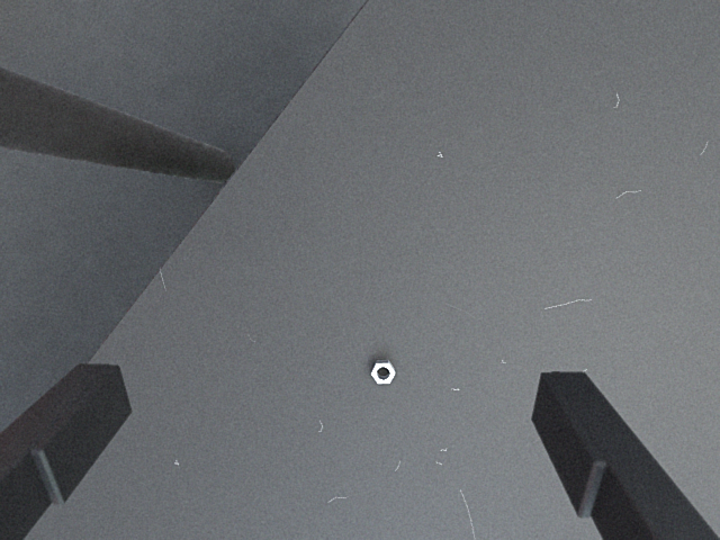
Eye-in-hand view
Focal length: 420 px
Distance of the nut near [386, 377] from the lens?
about 0.331 m
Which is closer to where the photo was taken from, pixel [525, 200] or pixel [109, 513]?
pixel [525, 200]
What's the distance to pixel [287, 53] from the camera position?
about 1.073 m
